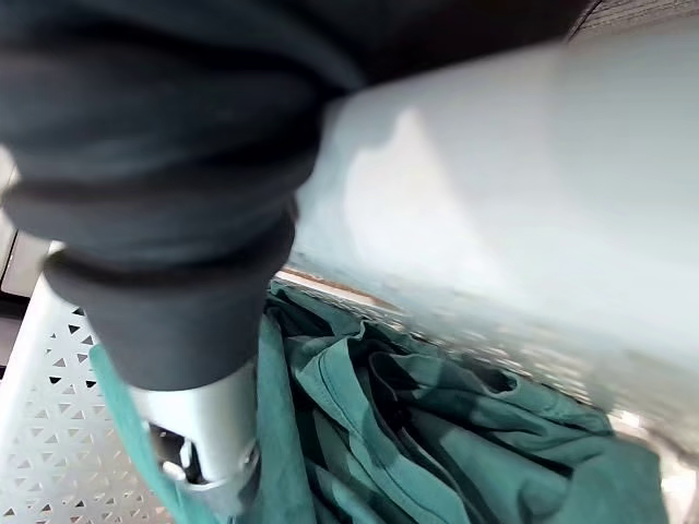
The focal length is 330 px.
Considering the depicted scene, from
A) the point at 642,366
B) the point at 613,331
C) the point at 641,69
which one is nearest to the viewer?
the point at 641,69

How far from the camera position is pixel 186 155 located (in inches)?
2.69

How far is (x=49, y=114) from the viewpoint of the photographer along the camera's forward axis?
7.3 cm

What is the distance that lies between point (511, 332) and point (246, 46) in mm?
115

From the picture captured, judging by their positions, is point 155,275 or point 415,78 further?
point 155,275

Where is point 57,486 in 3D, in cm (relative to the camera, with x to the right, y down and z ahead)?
(-17.8, 13.3, 20.2)

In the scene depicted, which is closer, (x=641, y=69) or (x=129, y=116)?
(x=641, y=69)

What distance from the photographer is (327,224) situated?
77mm

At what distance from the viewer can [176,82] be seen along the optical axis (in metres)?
0.065

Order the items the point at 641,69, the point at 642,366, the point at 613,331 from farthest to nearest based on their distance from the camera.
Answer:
1. the point at 642,366
2. the point at 613,331
3. the point at 641,69

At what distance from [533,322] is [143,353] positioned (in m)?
0.112

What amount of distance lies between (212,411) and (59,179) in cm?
9.1

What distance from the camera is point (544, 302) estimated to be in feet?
0.214

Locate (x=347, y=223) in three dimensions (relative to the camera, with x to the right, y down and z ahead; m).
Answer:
(0.002, -0.013, 0.081)

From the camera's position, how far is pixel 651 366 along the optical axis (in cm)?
9.4

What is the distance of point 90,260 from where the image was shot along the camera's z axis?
0.241 ft

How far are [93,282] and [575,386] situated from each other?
180 mm

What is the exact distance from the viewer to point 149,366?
9.5 cm

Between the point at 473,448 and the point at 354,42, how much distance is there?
0.156 meters

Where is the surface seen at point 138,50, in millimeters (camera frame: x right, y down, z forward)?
(-23, -25, 37)

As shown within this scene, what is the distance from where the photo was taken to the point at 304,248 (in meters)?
0.081

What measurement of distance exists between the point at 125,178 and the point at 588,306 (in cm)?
10.6

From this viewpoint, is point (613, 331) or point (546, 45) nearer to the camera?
point (546, 45)
